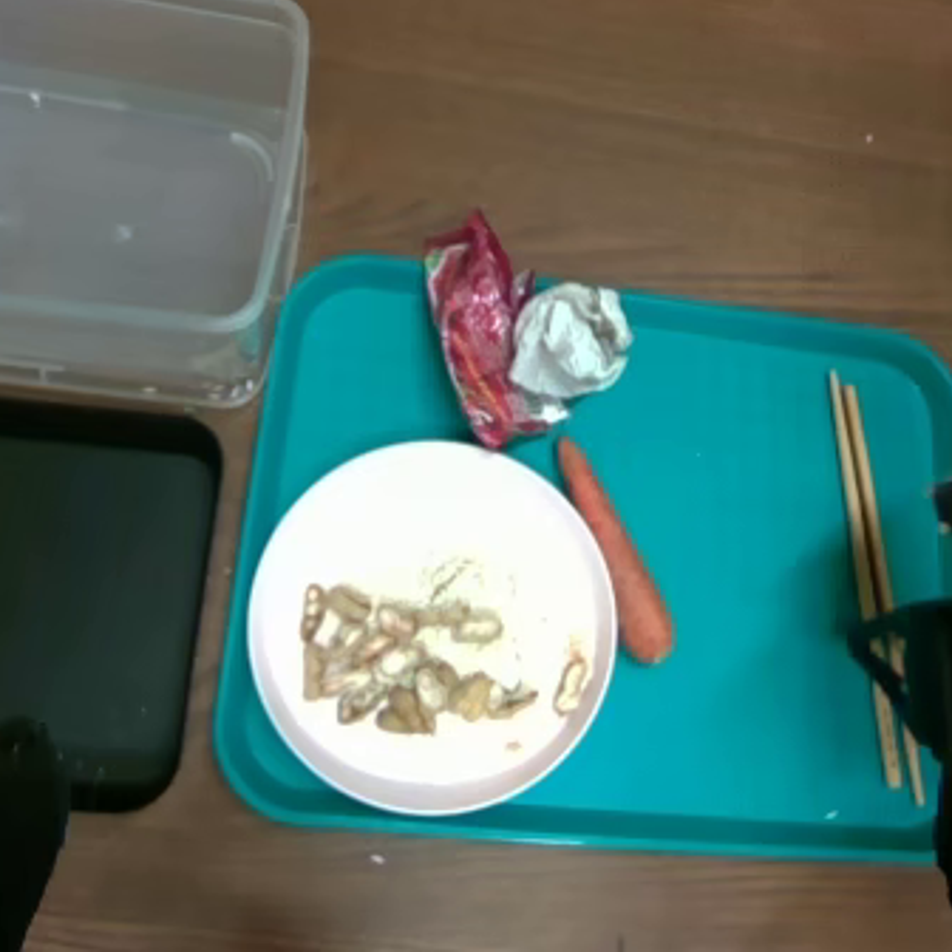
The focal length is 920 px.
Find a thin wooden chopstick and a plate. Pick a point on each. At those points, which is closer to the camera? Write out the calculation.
Thin wooden chopstick: at (845, 446), depth ≈ 55.3 cm
Plate: at (429, 517), depth ≈ 49.1 cm
Depths: 49.1 < 55.3
Closer to the camera: plate
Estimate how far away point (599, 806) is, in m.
0.473
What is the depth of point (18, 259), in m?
0.507
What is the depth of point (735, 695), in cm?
50.1
